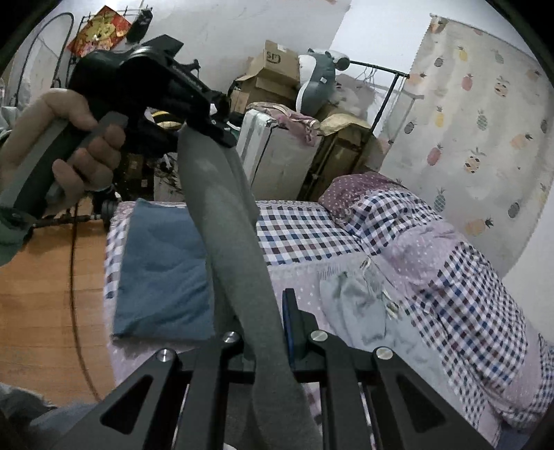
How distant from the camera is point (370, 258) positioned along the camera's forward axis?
30.65 inches

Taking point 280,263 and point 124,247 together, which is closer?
point 124,247

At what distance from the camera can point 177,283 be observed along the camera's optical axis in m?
0.40

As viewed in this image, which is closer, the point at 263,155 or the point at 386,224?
the point at 386,224

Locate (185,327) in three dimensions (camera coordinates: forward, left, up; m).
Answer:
(0.349, 0.163, -0.164)

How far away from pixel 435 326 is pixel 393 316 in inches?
10.90

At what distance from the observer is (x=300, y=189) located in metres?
1.42

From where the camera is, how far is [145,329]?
1.061 feet

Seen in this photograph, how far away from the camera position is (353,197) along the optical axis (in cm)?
90.1

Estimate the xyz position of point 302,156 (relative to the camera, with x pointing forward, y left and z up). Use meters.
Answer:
(1.216, -0.178, 0.500)

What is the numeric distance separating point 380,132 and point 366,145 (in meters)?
0.16

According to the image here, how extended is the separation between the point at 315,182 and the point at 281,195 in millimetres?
273

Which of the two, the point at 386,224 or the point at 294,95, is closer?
the point at 386,224

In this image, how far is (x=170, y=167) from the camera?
1.17 meters

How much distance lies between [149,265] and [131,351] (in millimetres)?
195

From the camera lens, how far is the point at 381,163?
1285mm

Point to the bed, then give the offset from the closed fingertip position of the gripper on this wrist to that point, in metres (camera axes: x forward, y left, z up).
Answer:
(305, 235), offset (0.628, -0.114, 0.050)

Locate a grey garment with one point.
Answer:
(229, 222)

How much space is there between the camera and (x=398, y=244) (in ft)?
2.47
